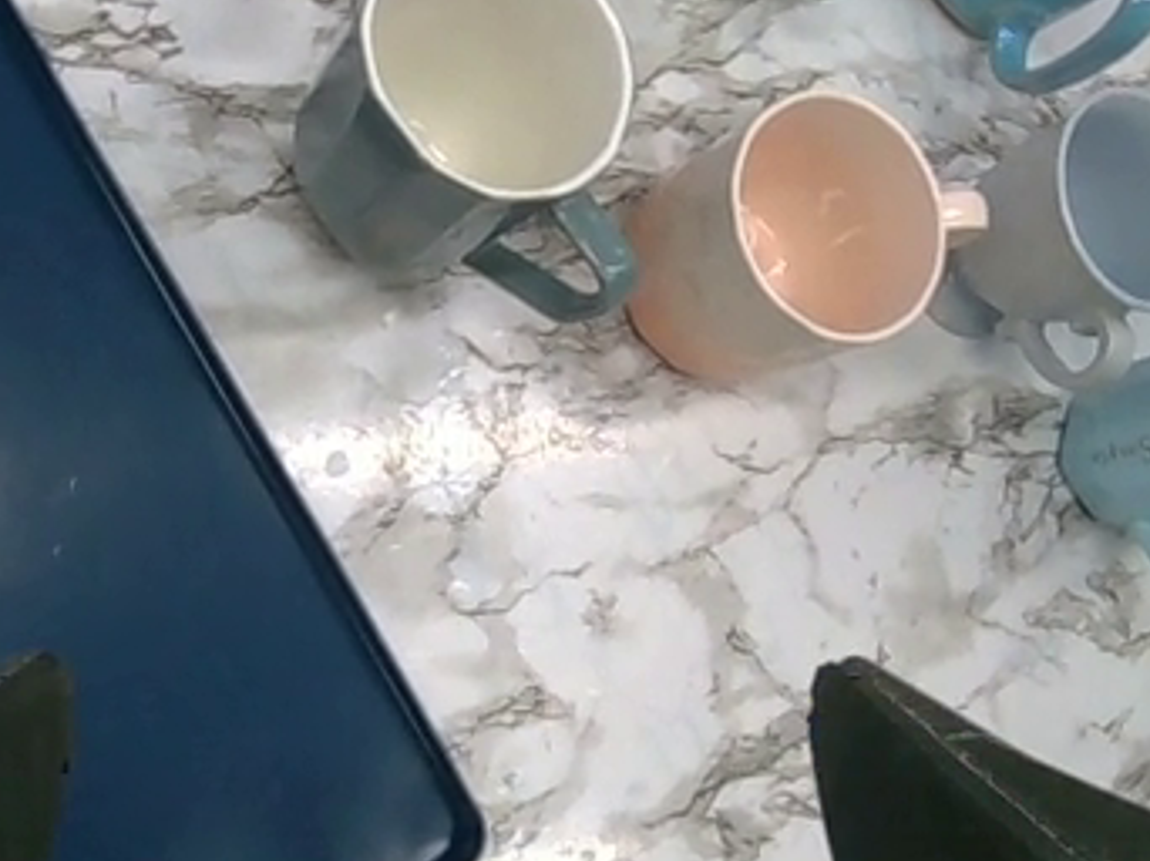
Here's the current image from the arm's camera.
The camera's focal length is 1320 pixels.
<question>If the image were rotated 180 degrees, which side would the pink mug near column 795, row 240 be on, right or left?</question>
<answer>left</answer>
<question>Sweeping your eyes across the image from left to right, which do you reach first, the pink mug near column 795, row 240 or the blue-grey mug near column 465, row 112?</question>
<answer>the blue-grey mug</answer>
